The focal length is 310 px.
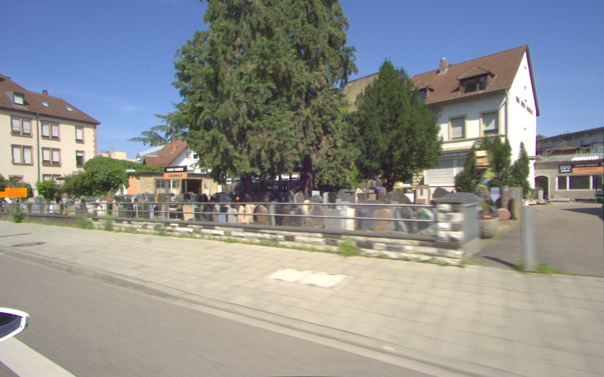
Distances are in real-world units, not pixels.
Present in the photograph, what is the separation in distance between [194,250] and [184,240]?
143cm

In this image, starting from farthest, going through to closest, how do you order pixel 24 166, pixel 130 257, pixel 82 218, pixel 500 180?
1. pixel 24 166
2. pixel 500 180
3. pixel 82 218
4. pixel 130 257

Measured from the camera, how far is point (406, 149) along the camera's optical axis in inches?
665

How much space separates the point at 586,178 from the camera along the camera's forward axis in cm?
2657

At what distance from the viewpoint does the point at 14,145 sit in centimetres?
3706

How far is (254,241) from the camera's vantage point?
25.7ft

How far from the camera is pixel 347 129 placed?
62.3 feet

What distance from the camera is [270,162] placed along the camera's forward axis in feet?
43.8

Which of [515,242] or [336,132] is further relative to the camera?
[336,132]

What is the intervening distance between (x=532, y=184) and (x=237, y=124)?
103ft

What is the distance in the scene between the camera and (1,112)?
36.3 metres

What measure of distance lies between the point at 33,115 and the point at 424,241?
165 feet

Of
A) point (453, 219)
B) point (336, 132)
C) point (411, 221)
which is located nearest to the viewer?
point (411, 221)

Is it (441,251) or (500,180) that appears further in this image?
(500,180)

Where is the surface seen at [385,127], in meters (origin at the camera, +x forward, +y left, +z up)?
(16.61, -4.46, 3.47)

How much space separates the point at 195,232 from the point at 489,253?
7341 mm

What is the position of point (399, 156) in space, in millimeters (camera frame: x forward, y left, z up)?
(16797, -5307, 1976)

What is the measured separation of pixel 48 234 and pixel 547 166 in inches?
1421

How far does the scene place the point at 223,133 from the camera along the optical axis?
1213cm

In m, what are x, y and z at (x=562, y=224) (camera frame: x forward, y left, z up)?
(10.34, -8.69, -0.97)

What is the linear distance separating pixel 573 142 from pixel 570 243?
3878 cm

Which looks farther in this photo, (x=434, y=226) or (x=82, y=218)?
(x=82, y=218)

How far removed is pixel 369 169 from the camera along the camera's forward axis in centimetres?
1754
